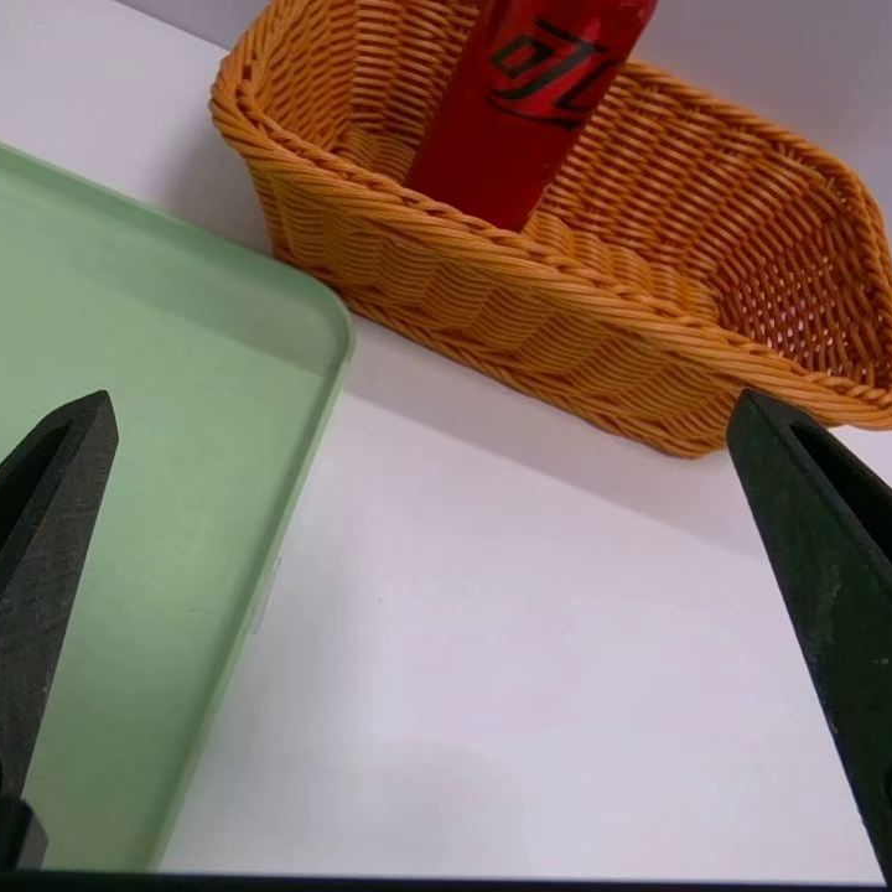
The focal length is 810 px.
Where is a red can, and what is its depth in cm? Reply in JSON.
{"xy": [544, 57], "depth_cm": 27.8}
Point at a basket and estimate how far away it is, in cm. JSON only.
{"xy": [693, 283], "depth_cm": 43.6}
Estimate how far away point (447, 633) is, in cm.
28.7
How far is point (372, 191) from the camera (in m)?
0.277
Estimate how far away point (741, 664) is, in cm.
31.7
